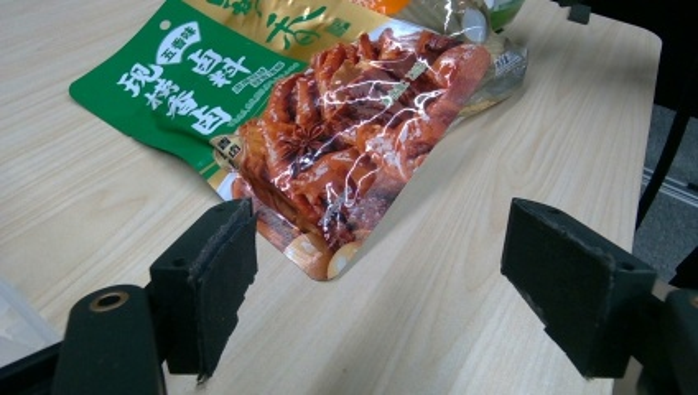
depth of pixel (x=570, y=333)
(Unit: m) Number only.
0.076

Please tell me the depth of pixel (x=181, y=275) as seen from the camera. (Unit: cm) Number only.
6.5

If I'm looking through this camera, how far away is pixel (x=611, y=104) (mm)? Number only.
284

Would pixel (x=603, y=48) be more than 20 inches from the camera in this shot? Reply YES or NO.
NO

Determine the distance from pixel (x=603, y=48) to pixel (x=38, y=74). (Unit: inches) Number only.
18.9

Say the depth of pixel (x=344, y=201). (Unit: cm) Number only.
18.6

